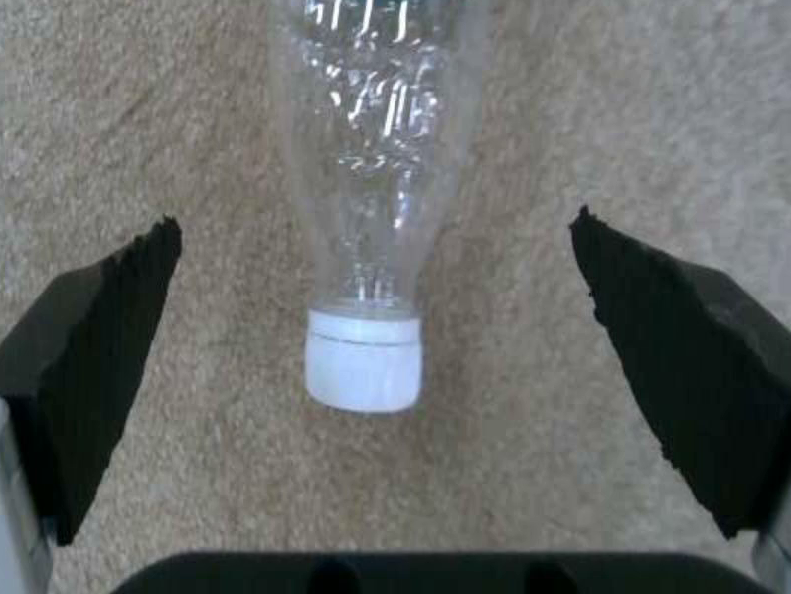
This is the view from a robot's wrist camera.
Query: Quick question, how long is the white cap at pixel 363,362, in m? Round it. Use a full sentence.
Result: The longest visible dimension of the white cap at pixel 363,362 is 0.03 m.
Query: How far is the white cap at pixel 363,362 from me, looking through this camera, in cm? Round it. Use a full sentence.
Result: From where the picture was taken, the white cap at pixel 363,362 is about 12 cm away.
